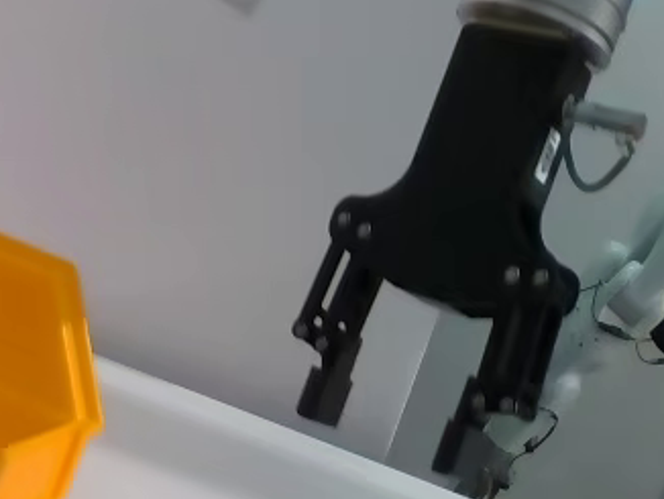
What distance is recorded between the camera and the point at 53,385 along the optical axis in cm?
52.9

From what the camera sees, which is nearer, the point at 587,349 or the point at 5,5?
the point at 5,5

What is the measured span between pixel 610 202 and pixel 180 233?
58.86 inches

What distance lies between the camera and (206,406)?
811 mm

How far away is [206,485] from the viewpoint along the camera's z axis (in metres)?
0.675

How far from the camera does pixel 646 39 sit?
219.2 centimetres

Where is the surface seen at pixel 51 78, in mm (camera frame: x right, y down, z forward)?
(-187, -115, 858)

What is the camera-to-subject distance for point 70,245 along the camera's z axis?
0.874m

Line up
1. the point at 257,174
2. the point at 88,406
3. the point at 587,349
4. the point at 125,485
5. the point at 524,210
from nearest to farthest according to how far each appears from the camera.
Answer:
the point at 524,210, the point at 88,406, the point at 125,485, the point at 257,174, the point at 587,349

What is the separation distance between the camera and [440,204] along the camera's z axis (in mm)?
459

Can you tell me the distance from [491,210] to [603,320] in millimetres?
1503

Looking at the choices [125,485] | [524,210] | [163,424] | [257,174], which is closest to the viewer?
[524,210]

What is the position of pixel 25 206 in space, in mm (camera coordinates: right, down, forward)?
(-209, -29, 873)

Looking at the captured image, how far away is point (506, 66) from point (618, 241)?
181.8cm

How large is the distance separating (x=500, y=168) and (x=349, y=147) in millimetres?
400

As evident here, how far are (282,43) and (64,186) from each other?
0.179 meters

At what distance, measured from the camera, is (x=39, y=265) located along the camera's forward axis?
1.741 feet

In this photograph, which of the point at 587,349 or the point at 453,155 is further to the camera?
the point at 587,349

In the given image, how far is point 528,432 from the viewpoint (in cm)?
195.8

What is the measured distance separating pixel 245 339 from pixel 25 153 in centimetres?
19.5

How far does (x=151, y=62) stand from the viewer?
0.850 meters

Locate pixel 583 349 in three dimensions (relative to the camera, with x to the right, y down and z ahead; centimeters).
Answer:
(39.3, 15.6, 191.4)

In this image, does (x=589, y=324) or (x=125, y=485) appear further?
(x=589, y=324)
